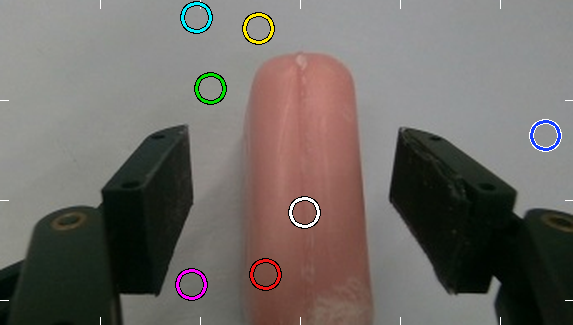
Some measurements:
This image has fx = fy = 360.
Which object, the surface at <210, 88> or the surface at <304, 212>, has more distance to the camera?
The surface at <210, 88>.
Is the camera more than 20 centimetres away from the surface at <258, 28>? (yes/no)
No.
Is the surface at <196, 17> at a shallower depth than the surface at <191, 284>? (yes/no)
No.
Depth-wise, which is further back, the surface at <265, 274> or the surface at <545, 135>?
The surface at <545, 135>.
